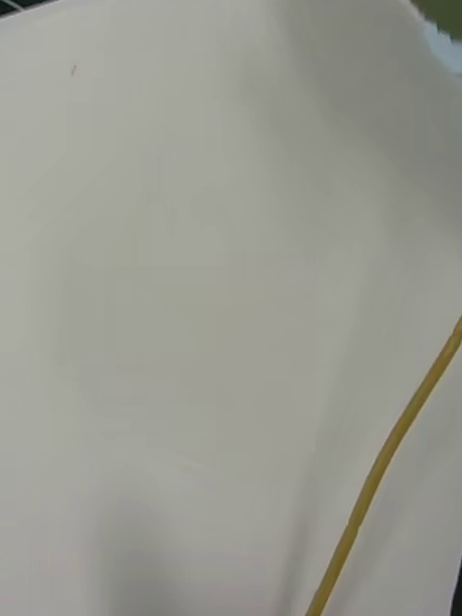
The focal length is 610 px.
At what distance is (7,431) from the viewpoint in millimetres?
176

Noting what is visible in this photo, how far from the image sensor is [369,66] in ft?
0.692

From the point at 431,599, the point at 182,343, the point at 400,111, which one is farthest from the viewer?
the point at 400,111

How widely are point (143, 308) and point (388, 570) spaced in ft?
0.315

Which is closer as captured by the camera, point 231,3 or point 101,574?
point 101,574

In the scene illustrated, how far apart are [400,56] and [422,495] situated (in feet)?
0.474

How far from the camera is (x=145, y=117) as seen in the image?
0.208 meters

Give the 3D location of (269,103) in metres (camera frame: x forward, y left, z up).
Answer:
(0.207, -0.013, 0.071)

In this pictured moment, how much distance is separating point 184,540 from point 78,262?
0.288 ft

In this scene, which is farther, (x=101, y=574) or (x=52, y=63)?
(x=52, y=63)

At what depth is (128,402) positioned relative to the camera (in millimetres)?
178

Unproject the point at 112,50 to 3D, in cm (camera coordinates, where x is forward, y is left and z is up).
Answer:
(21.7, 4.4, 9.6)

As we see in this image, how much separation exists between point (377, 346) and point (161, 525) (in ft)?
0.256

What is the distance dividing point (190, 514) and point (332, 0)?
0.605 feet

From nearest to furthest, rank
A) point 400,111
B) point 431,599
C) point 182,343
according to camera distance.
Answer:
point 431,599 → point 182,343 → point 400,111

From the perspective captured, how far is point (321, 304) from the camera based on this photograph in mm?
185

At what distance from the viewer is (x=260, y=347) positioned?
7.14 inches

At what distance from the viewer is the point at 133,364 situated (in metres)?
0.181

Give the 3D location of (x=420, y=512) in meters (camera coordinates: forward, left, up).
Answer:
(0.167, -0.049, -0.053)

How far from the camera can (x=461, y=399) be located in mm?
175

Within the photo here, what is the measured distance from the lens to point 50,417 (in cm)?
17.7

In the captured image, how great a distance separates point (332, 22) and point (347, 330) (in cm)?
11.7

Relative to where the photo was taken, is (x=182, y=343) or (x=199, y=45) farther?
(x=199, y=45)
